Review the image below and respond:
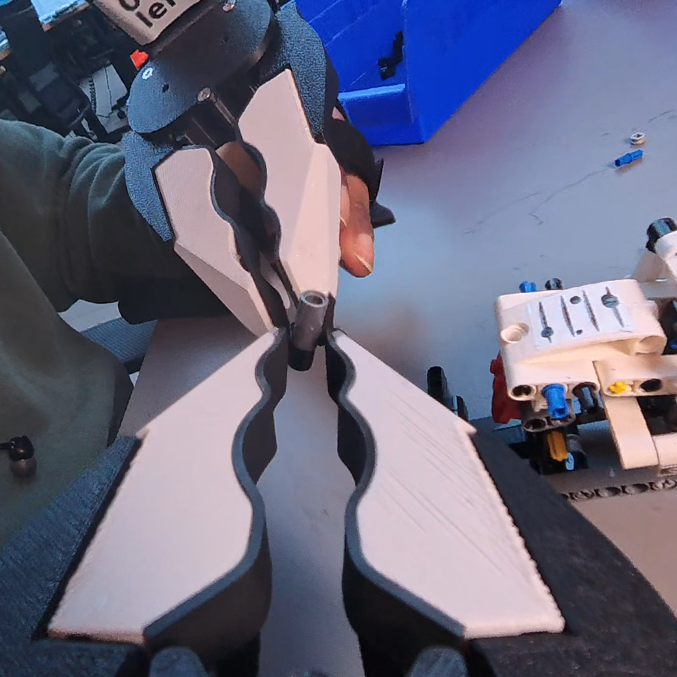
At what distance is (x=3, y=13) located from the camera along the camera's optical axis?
3000 millimetres

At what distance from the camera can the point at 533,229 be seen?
1.025 ft

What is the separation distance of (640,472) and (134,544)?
165 millimetres

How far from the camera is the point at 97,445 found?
0.943ft

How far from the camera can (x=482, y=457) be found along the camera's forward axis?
3.56 inches

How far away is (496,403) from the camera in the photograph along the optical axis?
0.571ft

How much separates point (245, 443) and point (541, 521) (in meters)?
0.051

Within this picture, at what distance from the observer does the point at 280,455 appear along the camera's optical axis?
248 millimetres

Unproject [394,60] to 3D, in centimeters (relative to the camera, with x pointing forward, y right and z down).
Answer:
(60.9, 5.8, -30.5)

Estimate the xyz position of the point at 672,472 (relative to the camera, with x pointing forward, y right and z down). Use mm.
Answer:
(159, 102, 43)

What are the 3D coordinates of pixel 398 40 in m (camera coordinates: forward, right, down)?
(0.618, 0.064, -0.332)

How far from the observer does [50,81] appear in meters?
3.246

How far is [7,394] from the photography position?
0.255m

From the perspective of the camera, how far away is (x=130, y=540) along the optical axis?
0.230ft
